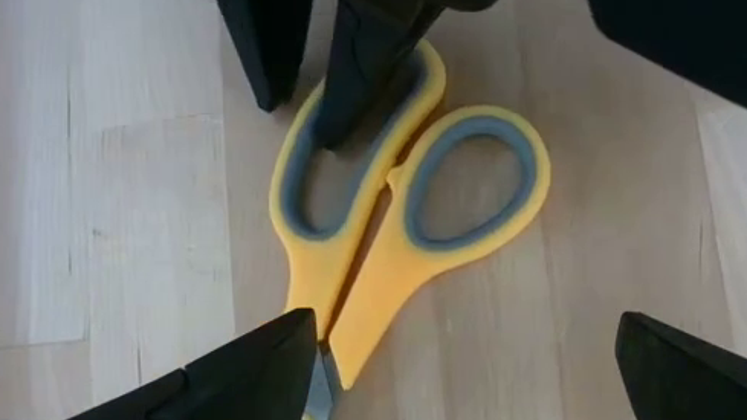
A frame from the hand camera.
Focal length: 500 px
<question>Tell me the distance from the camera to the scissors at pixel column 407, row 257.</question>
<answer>136 mm</answer>
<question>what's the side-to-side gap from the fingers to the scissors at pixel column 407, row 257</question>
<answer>14 mm left</answer>
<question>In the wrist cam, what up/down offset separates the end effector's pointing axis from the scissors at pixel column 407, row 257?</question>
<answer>6 mm up</answer>
